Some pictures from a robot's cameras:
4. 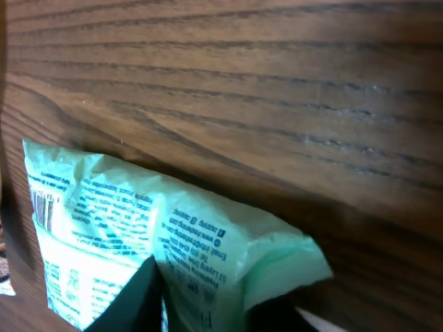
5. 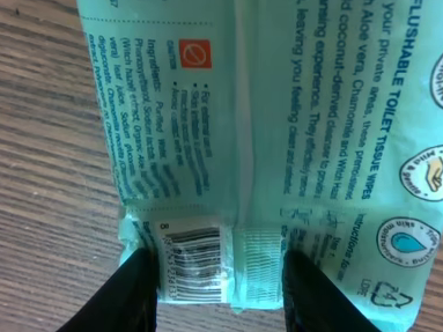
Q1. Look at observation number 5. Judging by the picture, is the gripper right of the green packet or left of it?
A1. Left

